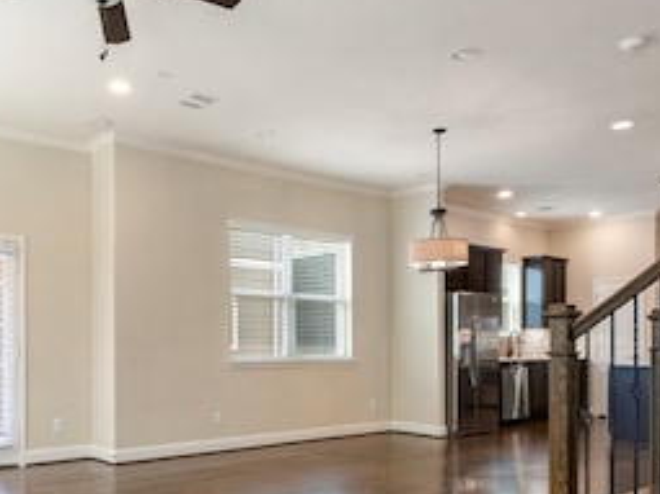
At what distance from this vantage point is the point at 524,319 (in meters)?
10.6

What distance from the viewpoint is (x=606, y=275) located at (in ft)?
35.6

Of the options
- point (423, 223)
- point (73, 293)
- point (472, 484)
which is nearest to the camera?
point (472, 484)

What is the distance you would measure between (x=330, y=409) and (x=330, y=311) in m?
1.16

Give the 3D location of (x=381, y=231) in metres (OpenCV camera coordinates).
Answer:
(0.60, -0.14, 8.91)

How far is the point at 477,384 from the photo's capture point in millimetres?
8545

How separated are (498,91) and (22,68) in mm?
3415

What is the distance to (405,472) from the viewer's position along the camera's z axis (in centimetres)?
591

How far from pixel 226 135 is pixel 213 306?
169 centimetres

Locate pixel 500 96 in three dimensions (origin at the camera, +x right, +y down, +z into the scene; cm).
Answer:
(125, -108, 570)

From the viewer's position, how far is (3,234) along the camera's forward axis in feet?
19.6

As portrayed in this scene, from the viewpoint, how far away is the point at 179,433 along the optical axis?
6.56 metres

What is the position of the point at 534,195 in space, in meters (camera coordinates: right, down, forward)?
(2.47, -0.57, 9.17)

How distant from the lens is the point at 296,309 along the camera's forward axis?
7.97 meters

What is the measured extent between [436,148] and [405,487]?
10.9 ft

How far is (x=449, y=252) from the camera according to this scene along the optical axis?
21.3 ft

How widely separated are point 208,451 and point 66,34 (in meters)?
4.09

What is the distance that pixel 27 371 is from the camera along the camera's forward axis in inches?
234

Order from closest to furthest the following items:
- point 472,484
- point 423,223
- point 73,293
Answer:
point 472,484, point 73,293, point 423,223

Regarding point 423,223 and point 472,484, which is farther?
point 423,223

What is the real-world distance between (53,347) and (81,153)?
1.86 m

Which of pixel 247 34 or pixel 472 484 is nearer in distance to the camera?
pixel 247 34
